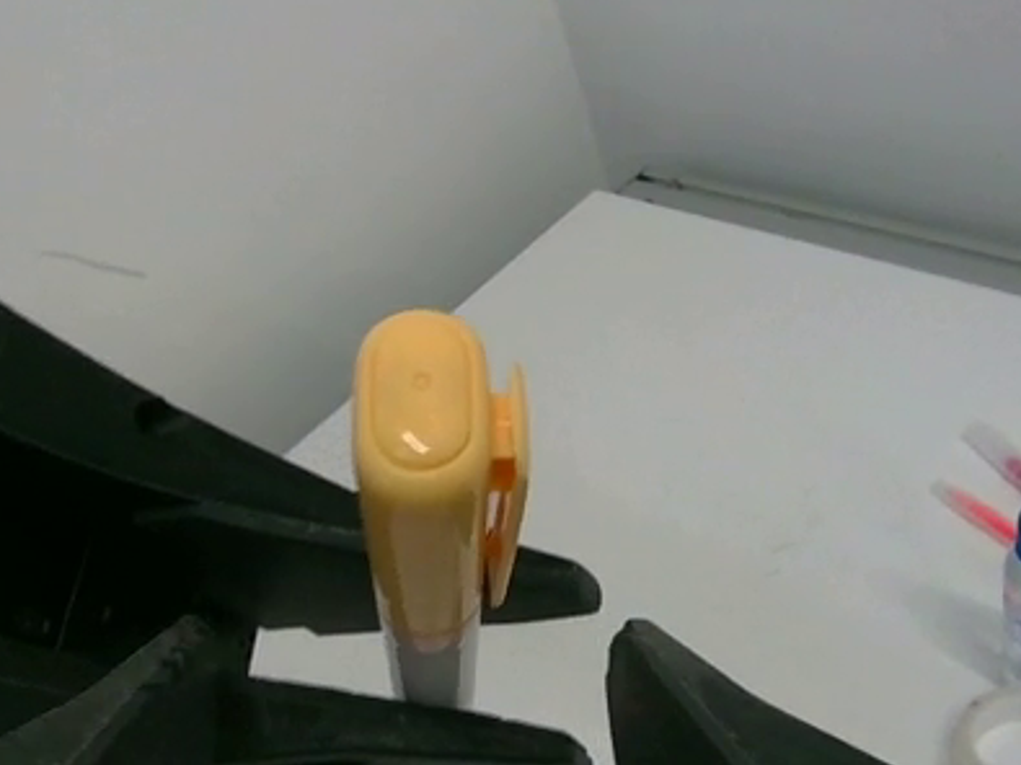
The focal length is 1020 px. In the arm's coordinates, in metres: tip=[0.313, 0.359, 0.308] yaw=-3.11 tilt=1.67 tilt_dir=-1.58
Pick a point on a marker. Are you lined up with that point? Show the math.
Marker: at (440, 443)
Where the gripper would land if lowered straight down: (437, 684)
Offset right in the image ≈ 0.023 m
Offset up in the image ≈ -0.019 m (measured parallel to the ground, though from here the point appears above the landing spot)
Image right, in the arm's axes = (cos(yaw), sin(yaw)) = (cos(-3.11), sin(-3.11)) = (-1.000, -0.032)
Image up, in the arm's axes = (-sin(yaw), cos(yaw)) = (0.032, -1.000)
Move = offset right × image right + offset up × image up = 0.023 × (-1.000, -0.032) + (-0.019) × (0.032, -1.000) = (-0.024, 0.018) m
Target = tip + move = (0.313, 0.359) + (-0.024, 0.018) = (0.289, 0.377) m
Distance to move = √((-0.024)² + 0.018²) = 0.030 m
Lined up (within 0.02 m)? 0.030 ≥ 0.02, so no
